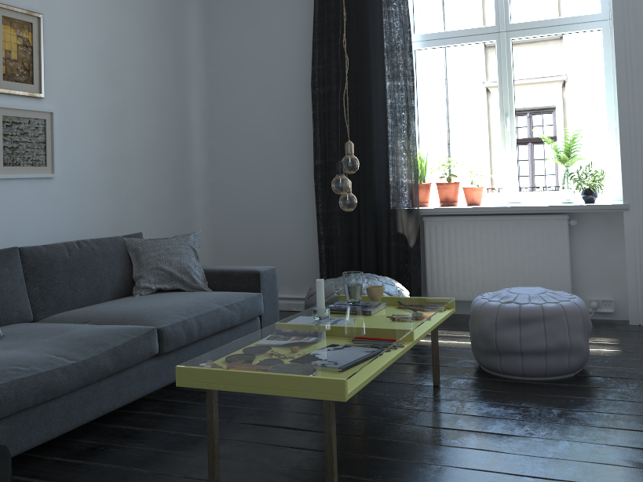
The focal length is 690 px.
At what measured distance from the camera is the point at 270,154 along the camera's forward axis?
17.8 feet

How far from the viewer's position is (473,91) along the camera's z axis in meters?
5.20

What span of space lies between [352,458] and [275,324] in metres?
7.37

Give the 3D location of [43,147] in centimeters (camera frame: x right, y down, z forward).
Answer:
(-162, -55, 406)

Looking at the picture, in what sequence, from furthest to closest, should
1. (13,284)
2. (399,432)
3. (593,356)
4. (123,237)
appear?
(123,237) > (593,356) > (13,284) > (399,432)

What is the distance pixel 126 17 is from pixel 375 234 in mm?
2314

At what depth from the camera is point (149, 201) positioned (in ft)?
16.3

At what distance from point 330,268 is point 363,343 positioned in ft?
14.2

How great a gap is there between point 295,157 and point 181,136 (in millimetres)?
885

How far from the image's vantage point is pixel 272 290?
166 inches

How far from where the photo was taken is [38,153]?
403 centimetres

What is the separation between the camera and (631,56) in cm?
426

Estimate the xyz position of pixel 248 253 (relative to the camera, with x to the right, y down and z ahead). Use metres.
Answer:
(-0.58, 0.09, 5.57)

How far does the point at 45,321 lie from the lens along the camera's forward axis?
3507 mm

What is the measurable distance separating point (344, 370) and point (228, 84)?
4887mm

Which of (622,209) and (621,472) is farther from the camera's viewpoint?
(622,209)

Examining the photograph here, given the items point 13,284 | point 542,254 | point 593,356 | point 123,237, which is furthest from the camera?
point 542,254

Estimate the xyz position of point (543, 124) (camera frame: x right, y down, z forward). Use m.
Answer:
(1.65, -0.86, 5.01)

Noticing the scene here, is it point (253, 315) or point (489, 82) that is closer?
point (253, 315)

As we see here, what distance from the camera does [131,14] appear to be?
4717 millimetres

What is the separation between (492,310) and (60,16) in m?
3.05

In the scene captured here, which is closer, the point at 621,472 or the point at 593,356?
the point at 621,472

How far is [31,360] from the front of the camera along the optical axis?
8.71ft
